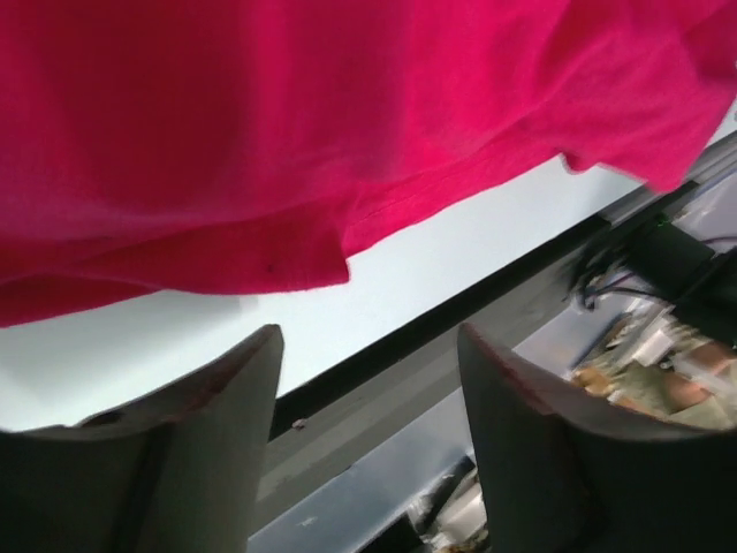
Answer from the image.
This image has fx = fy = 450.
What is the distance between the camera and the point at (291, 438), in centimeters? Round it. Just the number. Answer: 25
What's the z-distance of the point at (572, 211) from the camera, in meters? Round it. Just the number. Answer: 0.30
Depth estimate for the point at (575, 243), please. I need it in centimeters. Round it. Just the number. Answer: 36
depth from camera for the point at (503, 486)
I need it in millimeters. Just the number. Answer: 98
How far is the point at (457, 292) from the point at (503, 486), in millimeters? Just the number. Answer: 177
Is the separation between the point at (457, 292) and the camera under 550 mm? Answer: yep
